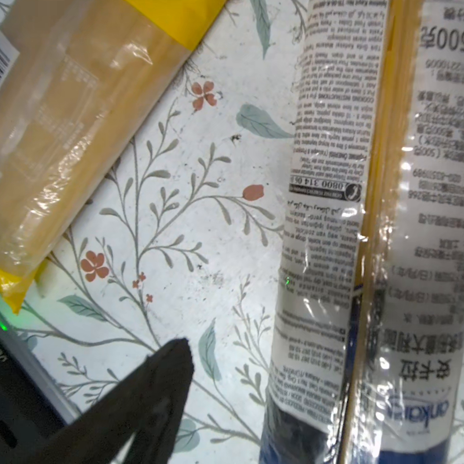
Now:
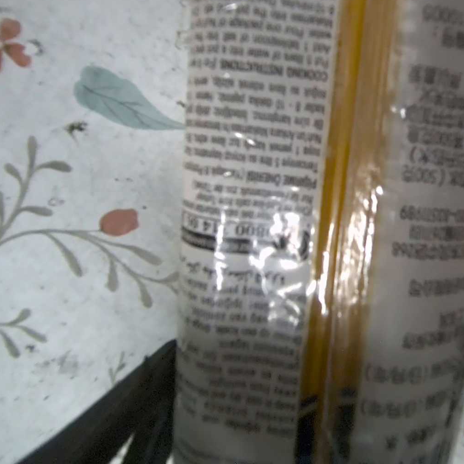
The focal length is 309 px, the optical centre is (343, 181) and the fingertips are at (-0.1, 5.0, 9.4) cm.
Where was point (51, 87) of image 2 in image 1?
[225, 116]
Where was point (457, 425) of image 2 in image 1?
[462, 330]
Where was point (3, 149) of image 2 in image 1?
[198, 150]
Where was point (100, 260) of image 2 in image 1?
[241, 215]
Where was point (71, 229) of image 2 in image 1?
[227, 195]
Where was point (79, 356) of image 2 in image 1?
[224, 274]
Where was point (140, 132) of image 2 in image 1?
[268, 140]
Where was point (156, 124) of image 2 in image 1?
[277, 135]
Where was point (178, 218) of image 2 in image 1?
[285, 191]
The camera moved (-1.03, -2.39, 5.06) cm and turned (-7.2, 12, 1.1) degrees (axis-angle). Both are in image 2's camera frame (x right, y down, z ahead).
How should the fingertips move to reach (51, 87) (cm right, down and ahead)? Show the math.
Same point in image 1: (225, 116)
Lens distortion: small
Without the rotation = (225, 116) rotated by (7.2, -12, -1.1) degrees = (135, 67)
Disparity in x = 135 - 51 = 84 px
Pixels from centre = 135 - 343 = -208 px
Depth = (focal length * move right - pixels from centre * move ahead) / disparity = (309 * (-1.03) - (-208) * 5.06) / 84 = (-318.27 - (-1052.48)) / 84 = 734.21 / 84 = 8.7 cm
Right of the camera ~ -8.2 cm
Down from the camera ~ -2.5 cm
From the fingertips = (right, down, depth) - fingertips = (-8.2, -2.5, 8.7) - (-0.1, 5.0, 9.4) = (-8.1, -7.5, -0.7) cm
Between the fingers? no
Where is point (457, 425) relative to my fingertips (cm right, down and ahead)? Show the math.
Same point in image 1: (462, 330)
Lens distortion: small
Without the rotation = (462, 330) rotated by (7.2, -12, -1.1) degrees = (391, 277)
Disparity in y = 277 - 425 = -148 px
Pixels from centre = 277 - 181 = 96 px
Depth = (focal length * move down - pixels from centre * move ahead) / disparity = (309 * (-2.39) - 96 * 5.06) / (-148) = (-738.51 - 485.76) / (-148) = -1224.27 / (-148) = 8.3 cm
Right of the camera ~ 3.1 cm
Down from the camera ~ 6.1 cm
From the fingertips = (right, down, depth) - fingertips = (3.1, 6.1, 8.3) - (-0.1, 5.0, 9.4) = (3.2, 1.1, -1.1) cm
Between the fingers? maybe
